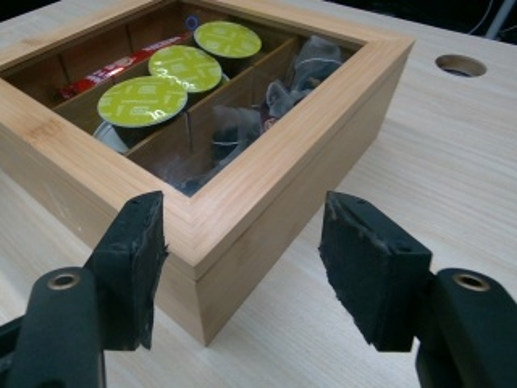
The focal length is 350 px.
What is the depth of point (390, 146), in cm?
29.6
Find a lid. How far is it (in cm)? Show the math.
Pixel: (146, 101)
Opposite edges: (99, 110), (186, 93)
Size in pixels = √((186 - 99)² + (110 - 93)²) = 89 px
Real size ≈ 5.3 cm
Depth = focal length · real size / size in pixels = 350 · 5.3 / 89 = 20.8 cm
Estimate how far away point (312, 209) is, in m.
0.237
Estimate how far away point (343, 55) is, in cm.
25.6
